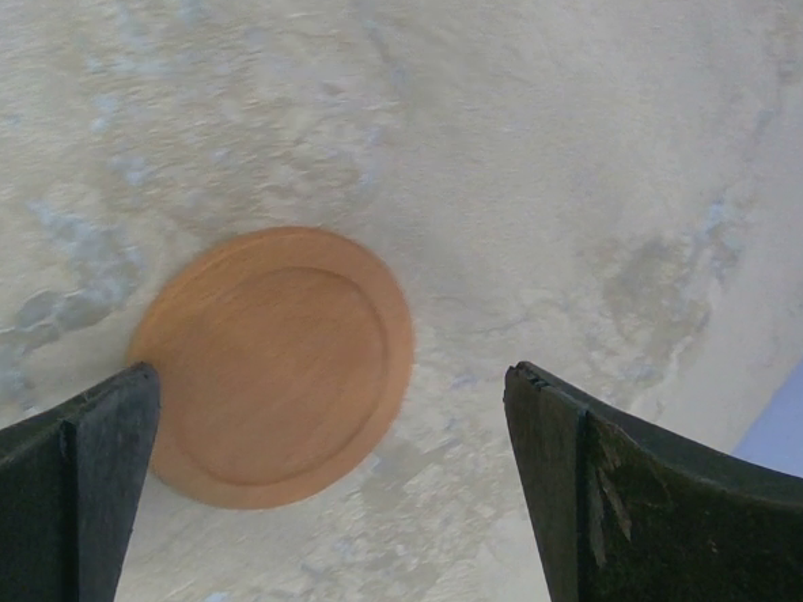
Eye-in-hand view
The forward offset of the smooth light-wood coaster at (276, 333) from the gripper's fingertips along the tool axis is 2 centimeters.
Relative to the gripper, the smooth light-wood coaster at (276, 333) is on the left.
